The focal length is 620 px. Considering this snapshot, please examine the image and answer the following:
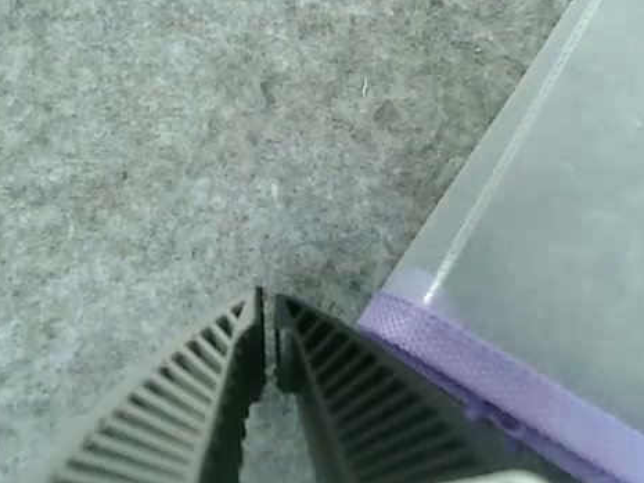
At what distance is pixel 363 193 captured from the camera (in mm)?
164

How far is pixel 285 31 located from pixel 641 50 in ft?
0.335

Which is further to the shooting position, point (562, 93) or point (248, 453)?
point (562, 93)

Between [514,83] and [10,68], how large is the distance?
0.455ft

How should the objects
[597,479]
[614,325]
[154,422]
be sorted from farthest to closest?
[614,325], [597,479], [154,422]

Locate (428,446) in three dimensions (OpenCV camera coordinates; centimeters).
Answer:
(1.5, 2.8, 8.9)

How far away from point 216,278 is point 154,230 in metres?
0.021

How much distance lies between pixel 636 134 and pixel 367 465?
0.132m

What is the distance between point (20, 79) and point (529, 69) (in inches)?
5.54

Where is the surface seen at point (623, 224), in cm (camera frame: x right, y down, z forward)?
(7.9, -0.4, 16.6)

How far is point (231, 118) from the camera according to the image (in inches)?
6.58

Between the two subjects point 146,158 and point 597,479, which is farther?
point 146,158

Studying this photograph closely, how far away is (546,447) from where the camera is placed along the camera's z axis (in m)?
0.139

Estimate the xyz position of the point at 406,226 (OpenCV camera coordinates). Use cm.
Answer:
(2.2, -0.4, 16.3)

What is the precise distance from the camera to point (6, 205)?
159 millimetres

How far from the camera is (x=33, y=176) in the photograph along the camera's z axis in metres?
0.161

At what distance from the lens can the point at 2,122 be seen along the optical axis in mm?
164

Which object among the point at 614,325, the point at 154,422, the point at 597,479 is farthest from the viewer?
the point at 614,325

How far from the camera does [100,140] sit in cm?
16.4

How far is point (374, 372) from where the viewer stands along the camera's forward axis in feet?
0.350

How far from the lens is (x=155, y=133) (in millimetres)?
165

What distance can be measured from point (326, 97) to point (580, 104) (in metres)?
0.071

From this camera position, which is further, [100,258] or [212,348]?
[100,258]
